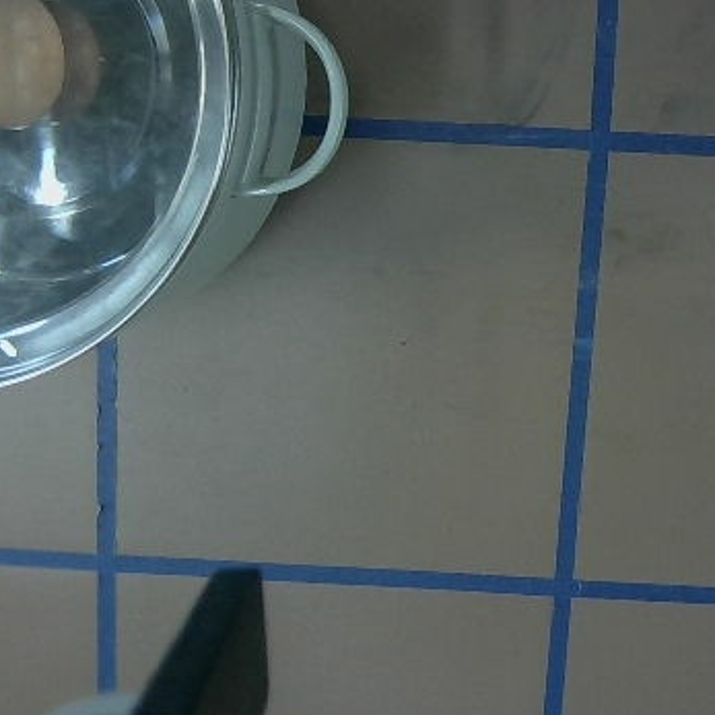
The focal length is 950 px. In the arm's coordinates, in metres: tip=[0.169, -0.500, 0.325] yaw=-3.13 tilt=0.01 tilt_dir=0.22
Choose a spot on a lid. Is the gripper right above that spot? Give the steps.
Lid: at (25, 60)
Going straight down, the gripper lands at: (511, 285)
Offset right in the image ≈ -0.198 m
Offset up in the image ≈ 0.108 m
Image right, in the arm's axes = (cos(yaw), sin(yaw)) = (cos(-3.13), sin(-3.13)) = (-1.000, -0.012)
Image up, in the arm's axes = (-sin(yaw), cos(yaw)) = (0.012, -1.000)
Move = offset right × image right + offset up × image up = -0.198 × (-1.000, -0.012) + 0.108 × (0.012, -1.000) = (0.199, -0.106) m
New position = tip + move = (0.169, -0.500) + (0.199, -0.106) = (0.368, -0.606) m
Distance to move = √(0.199² + (-0.106)²) = 0.225 m
Lined up (within 0.02 m)? 0.225 ≥ 0.02, so no
